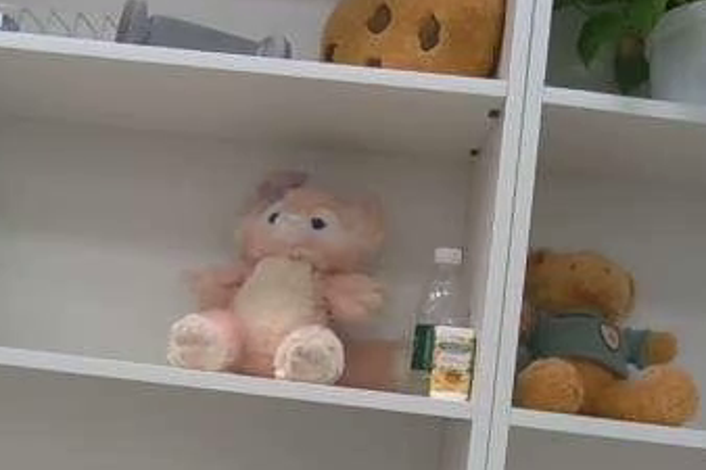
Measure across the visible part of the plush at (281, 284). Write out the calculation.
True span ≈ 19.5 cm
Endpoints: (226, 266), (372, 316)
Apparent span = √((372 - 226)² + (316 - 266)²) = 154 px
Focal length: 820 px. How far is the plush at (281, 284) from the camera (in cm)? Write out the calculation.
Distance = focal length × true span / apparent span = 820 × 19.5 / 154 = 103.8 cm
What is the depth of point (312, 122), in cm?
100.4
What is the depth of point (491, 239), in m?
0.864
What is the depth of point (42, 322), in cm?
110.3
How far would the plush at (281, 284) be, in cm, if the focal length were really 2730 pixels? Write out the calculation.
Distance = focal length × true span / apparent span = 2730 × 19.5 / 154 = 345.7 cm
